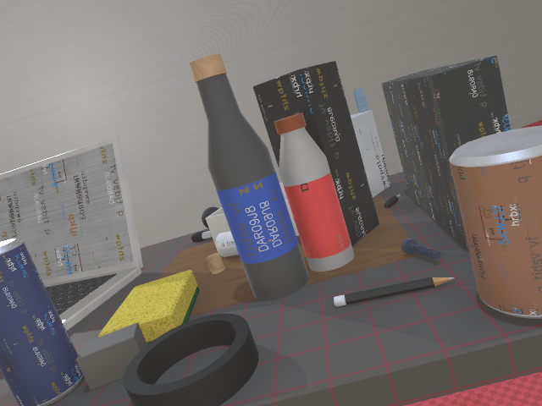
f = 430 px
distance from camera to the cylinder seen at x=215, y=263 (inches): 21.1
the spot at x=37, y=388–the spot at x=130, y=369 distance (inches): 3.6
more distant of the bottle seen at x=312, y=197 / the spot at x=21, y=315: bottle seen at x=312, y=197
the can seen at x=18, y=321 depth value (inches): 13.7
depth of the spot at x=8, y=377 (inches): 14.0
